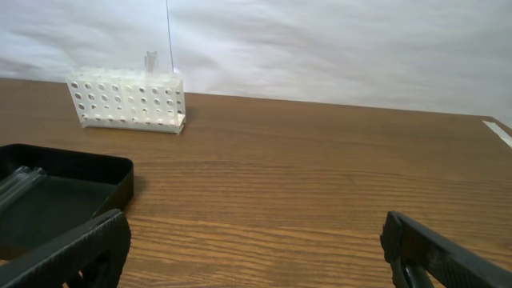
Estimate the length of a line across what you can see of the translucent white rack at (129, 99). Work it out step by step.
Actual size: about 18.7 cm
Edges: (69, 86), (183, 94)
Apparent size = sqrt((183 - 69)^2 + (94 - 86)^2) = 114 px
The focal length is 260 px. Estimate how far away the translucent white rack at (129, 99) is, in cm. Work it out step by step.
Depth = focal length * actual size / apparent size = 260 * 18.7 / 114 = 42.6 cm
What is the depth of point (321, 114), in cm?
58.4
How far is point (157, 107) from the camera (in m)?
0.45
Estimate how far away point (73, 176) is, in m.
0.35
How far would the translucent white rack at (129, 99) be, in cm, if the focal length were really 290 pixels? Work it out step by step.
Depth = focal length * actual size / apparent size = 290 * 18.7 / 114 = 47.6 cm
